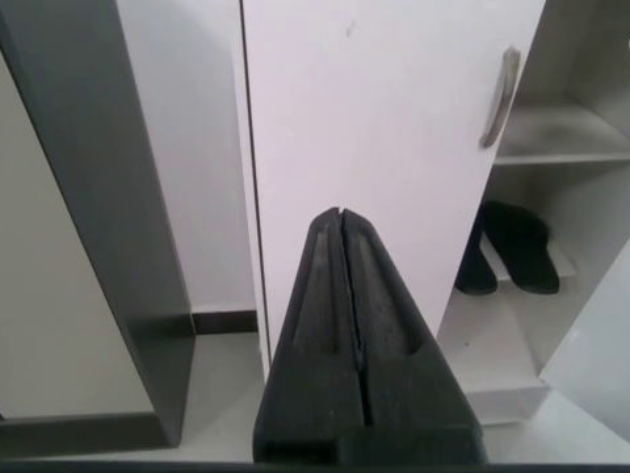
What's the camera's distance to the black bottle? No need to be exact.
can't see any black bottle
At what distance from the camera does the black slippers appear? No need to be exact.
0.71 meters
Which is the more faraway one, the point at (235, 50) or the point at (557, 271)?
the point at (557, 271)
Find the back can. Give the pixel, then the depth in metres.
not visible
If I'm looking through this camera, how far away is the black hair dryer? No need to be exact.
not in this picture
